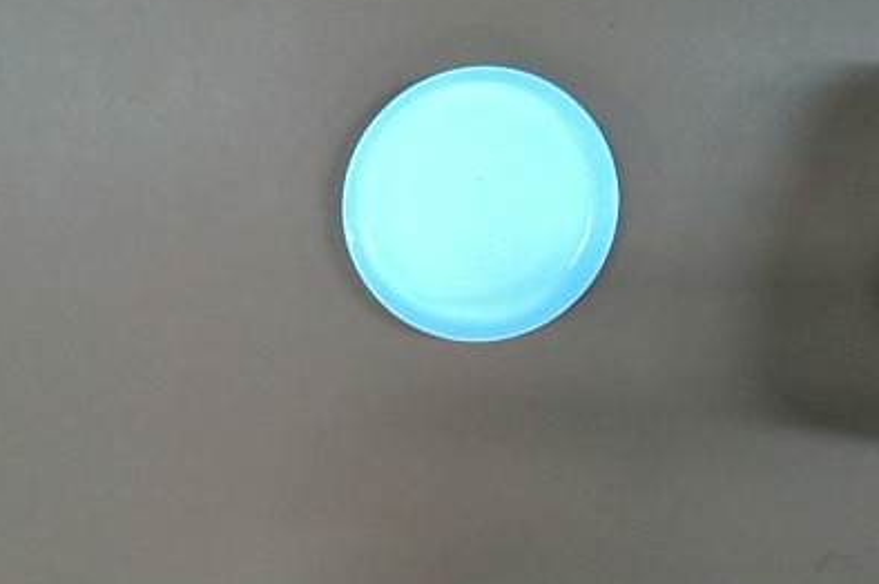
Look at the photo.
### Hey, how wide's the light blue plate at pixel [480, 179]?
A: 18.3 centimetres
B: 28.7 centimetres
A

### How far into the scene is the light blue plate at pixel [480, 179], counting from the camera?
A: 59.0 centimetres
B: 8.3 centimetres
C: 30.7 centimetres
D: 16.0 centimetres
A

